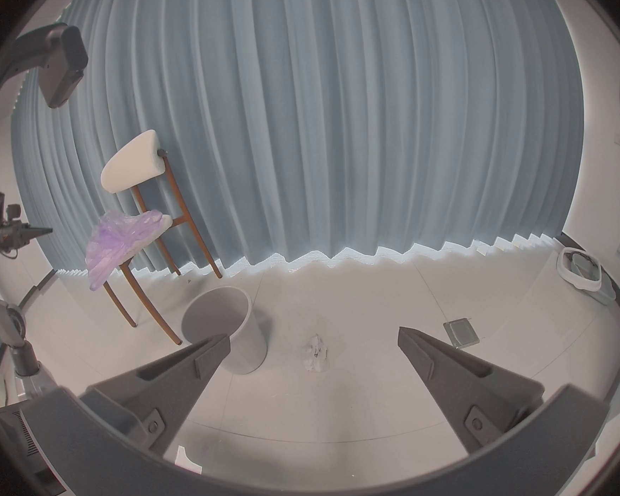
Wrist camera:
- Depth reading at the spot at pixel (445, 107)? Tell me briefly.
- Close to 534 millimeters.
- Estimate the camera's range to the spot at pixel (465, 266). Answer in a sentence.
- It's roughly 799 millimeters from the lens.
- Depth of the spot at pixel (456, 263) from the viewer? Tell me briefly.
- Estimated at 820 millimeters.
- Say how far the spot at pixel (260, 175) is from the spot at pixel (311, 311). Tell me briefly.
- Approximately 599 millimeters.
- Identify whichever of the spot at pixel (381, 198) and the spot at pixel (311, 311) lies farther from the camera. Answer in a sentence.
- The more distant is the spot at pixel (381, 198).
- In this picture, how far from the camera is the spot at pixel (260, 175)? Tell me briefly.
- Maybe 742 millimeters.
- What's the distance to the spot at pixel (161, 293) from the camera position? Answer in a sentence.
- I'd estimate 825 millimeters.
